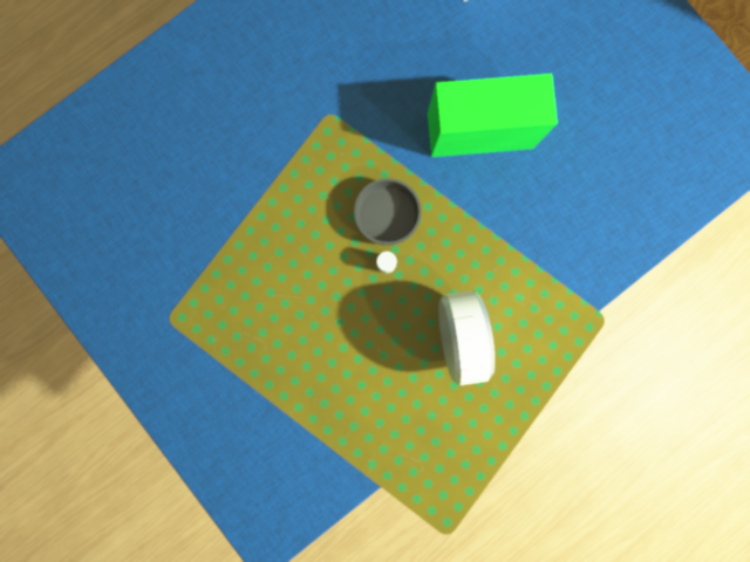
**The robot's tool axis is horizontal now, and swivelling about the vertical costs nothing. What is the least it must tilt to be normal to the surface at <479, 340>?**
89 deg.

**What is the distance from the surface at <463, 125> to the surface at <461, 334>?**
0.188 metres.

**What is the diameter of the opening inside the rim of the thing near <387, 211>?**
0.061 metres.

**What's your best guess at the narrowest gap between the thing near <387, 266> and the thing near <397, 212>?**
0.008 metres.

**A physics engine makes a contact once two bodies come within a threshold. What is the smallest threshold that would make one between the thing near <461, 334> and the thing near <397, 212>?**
0.067 metres.

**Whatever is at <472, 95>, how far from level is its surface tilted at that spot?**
0 deg.

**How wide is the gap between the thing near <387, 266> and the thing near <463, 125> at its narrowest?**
0.113 metres.

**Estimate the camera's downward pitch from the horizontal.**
86 deg.

